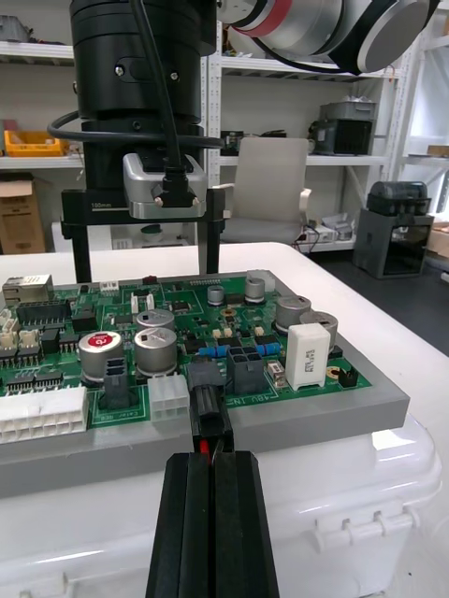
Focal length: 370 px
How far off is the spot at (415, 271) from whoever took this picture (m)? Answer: Approx. 2.83 meters.
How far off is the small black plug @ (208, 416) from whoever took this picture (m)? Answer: Approx. 0.12 meters.
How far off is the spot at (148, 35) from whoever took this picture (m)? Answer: Approx. 0.16 meters.
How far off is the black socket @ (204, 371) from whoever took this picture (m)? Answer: Approx. 0.14 meters.
